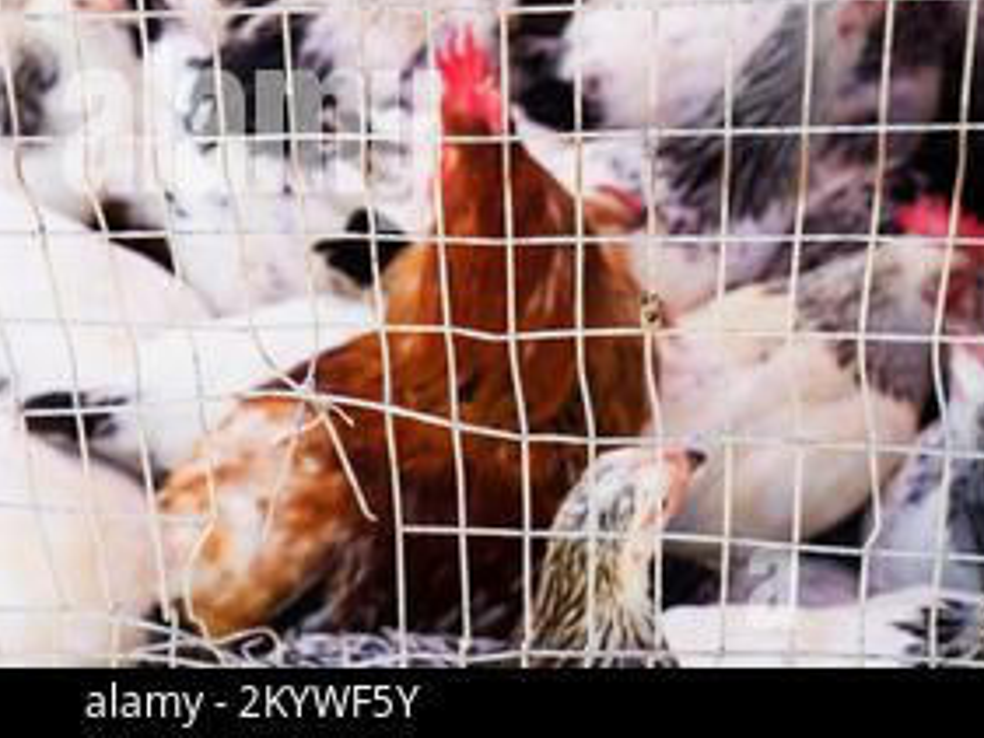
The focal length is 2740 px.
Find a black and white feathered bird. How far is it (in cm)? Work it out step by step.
Position in the image: (565, 589)
Edge pixels: (225, 662), (698, 463)
Size in pixels = sqrt((698 - 225)^2 + (662 - 463)^2) = 513 px
Actual size: about 24.5 cm
Distance = focal length * actual size / size in pixels = 2740 * 24.5 / 513 = 130.9 cm
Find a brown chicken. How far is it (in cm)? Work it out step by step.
Position in the image: (442, 421)
Edge pixels: (232, 631), (576, 211)
Size in pixels = sqrt((576 - 232)^2 + (631 - 211)^2) = 543 px
Actual size: about 26.2 cm
Distance = focal length * actual size / size in pixels = 2740 * 26.2 / 543 = 132.2 cm
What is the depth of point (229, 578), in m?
1.331
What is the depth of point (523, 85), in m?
1.352
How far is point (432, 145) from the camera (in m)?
1.314
